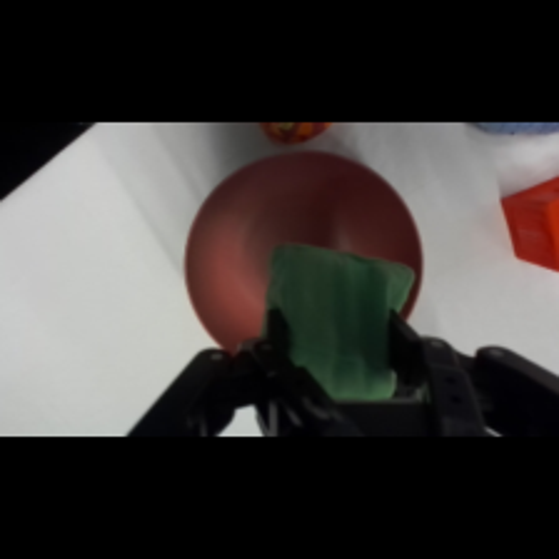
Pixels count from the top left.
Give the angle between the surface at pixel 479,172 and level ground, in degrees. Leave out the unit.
0
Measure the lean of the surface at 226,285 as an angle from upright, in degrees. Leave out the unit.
29
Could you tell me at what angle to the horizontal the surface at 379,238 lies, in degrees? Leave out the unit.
57
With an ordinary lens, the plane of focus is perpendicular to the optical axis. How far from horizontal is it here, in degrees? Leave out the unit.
16
